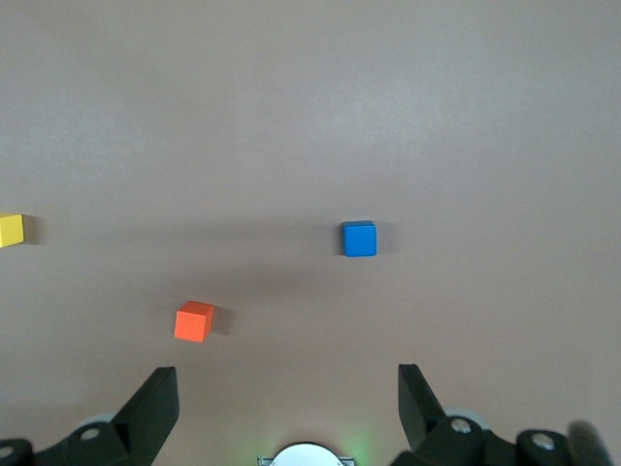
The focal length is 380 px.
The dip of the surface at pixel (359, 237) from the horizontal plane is 5 deg.
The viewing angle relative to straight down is 11 deg.
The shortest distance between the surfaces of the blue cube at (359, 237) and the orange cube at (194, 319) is 9.9 inches.
